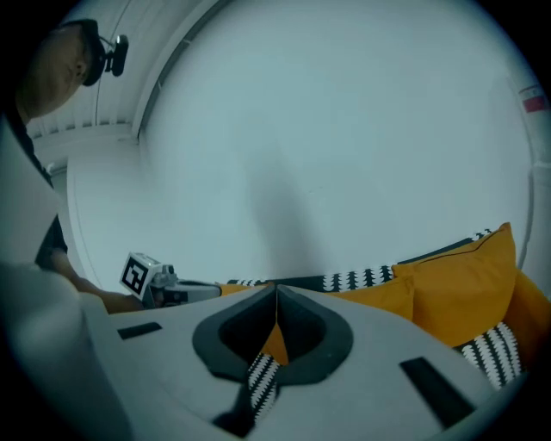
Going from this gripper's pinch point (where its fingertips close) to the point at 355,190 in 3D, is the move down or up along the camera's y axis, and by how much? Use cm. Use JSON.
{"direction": "up", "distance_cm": 16.0}

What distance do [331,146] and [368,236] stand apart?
352 millimetres

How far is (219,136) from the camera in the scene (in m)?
0.594

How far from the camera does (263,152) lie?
517mm

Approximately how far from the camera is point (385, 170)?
339 millimetres

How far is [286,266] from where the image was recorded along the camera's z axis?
2.109 feet

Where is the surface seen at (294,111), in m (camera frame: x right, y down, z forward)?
(0.066, -0.419, 0.406)

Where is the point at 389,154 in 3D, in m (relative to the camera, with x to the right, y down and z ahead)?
(0.364, -0.217, 0.316)

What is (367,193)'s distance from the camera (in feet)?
1.279

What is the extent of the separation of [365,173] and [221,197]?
70.5 cm

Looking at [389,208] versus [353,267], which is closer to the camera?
[389,208]

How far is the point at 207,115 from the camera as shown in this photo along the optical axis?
0.589 m

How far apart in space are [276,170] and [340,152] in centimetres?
25.5

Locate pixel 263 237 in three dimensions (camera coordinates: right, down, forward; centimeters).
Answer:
(-7.4, 8.1, 65.6)

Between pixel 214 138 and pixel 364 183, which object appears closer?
pixel 364 183

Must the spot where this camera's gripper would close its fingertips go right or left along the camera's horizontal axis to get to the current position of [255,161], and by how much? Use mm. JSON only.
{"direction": "left", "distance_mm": 93}

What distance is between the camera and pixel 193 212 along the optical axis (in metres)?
0.901

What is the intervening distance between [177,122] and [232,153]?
738 mm

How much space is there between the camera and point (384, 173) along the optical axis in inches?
13.52

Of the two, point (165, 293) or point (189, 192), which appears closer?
point (165, 293)

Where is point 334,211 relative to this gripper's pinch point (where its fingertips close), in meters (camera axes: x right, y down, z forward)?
(0.220, -0.090, 0.355)

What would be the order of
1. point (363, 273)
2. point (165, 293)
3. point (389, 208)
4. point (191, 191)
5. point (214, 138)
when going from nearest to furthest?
1. point (165, 293)
2. point (389, 208)
3. point (363, 273)
4. point (214, 138)
5. point (191, 191)

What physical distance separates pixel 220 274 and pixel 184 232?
1.763 feet

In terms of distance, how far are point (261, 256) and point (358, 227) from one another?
0.502 m

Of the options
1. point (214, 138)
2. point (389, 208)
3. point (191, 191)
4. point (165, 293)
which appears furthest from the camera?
point (191, 191)

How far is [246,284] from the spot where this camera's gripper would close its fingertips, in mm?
791

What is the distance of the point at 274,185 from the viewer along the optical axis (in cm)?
54.4
